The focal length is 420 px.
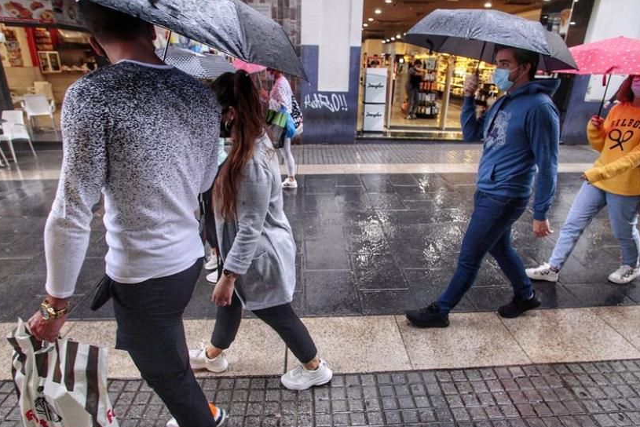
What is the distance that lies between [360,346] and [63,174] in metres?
2.15

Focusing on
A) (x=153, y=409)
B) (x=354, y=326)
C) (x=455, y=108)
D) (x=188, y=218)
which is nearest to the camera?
(x=188, y=218)

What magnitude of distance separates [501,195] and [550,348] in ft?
3.78

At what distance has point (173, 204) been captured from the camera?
1448mm

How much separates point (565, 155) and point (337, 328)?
313 inches

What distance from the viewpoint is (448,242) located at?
4492mm

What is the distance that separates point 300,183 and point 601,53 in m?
4.13

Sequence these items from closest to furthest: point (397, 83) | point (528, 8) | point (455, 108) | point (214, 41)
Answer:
point (214, 41) < point (528, 8) < point (397, 83) < point (455, 108)

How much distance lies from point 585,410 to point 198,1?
2.77 m

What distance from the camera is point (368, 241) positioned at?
14.8 ft

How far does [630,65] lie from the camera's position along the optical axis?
2762mm

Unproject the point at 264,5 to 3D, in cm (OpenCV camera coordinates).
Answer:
(-109, -410, 838)

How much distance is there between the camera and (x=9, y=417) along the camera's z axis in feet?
7.51

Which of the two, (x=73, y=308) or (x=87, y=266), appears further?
(x=87, y=266)

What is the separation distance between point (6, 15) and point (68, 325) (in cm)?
859

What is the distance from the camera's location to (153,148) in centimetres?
133

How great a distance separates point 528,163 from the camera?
2542 mm

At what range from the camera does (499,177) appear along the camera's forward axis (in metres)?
2.63

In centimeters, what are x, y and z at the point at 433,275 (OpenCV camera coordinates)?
(105, 57, 382)

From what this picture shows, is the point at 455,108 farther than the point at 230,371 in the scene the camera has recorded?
Yes

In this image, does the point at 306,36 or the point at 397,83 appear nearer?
the point at 306,36

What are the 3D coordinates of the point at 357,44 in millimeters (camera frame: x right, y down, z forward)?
(783, -3481, 8668)

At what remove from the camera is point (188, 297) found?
164cm
